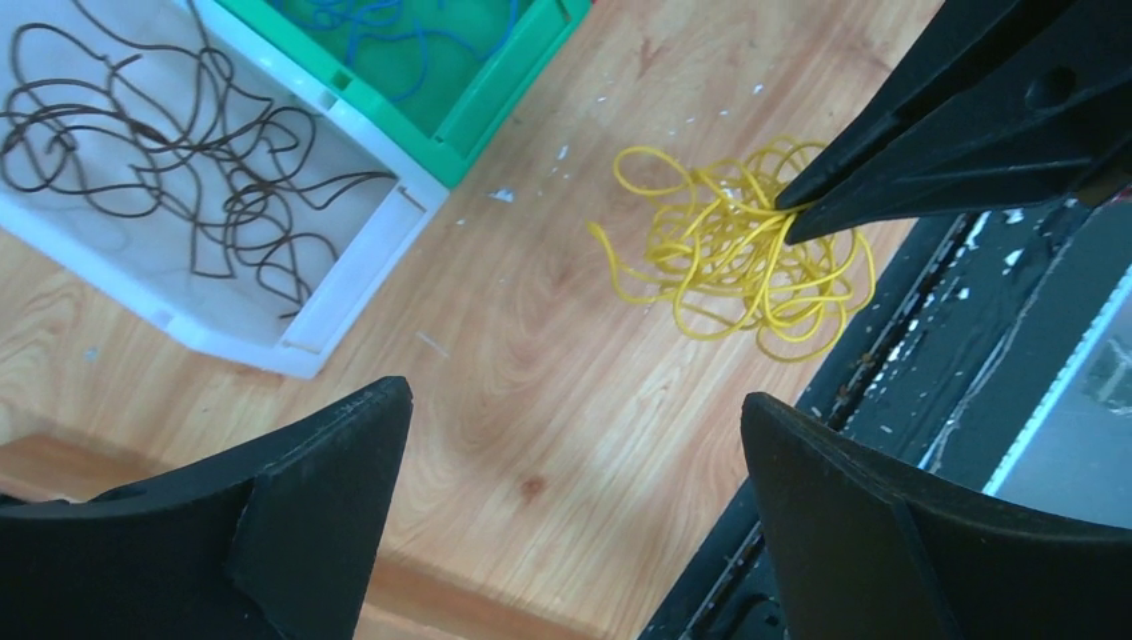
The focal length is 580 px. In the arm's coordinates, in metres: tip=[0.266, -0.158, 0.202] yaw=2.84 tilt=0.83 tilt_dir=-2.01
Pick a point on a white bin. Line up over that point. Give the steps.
White bin: pixel (218, 314)
Going straight down, the gripper lands at: (530, 338)
Error right in the image ≈ -0.140 m
Error up in the image ≈ 0.015 m
Image right, in the arm's axes = (cos(yaw), sin(yaw)) = (cos(2.84), sin(2.84)) = (-0.955, 0.297)
Image up, in the arm's axes = (-sin(yaw), cos(yaw)) = (-0.297, -0.955)
Move = error right × image right + error up × image up = -0.140 × (-0.955, 0.297) + 0.015 × (-0.297, -0.955) = (0.129, -0.056) m
Goal = tip + move = (0.266, -0.158) + (0.129, -0.056) = (0.395, -0.214) m
Distance to move = √(0.129² + (-0.056)²) = 0.141 m
Lined up before moving (within 0.02 m)? 0.141 ≥ 0.02, so no
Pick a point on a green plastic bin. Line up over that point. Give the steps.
Green plastic bin: pixel (469, 107)
Going straight down, the gripper lands at: (530, 338)
Error right in the image ≈ -0.034 m
Error up in the image ≈ 0.115 m
Image right, in the arm's axes = (cos(yaw), sin(yaw)) = (cos(2.84), sin(2.84)) = (-0.955, 0.297)
Image up, in the arm's axes = (-sin(yaw), cos(yaw)) = (-0.297, -0.955)
Move = error right × image right + error up × image up = -0.034 × (-0.955, 0.297) + 0.115 × (-0.297, -0.955) = (-0.002, -0.120) m
Goal = tip + move = (0.266, -0.158) + (-0.002, -0.120) = (0.264, -0.278) m
Distance to move = √((-0.002)² + (-0.120)²) = 0.120 m
Lined up before moving (within 0.02 m)? 0.120 ≥ 0.02, so no
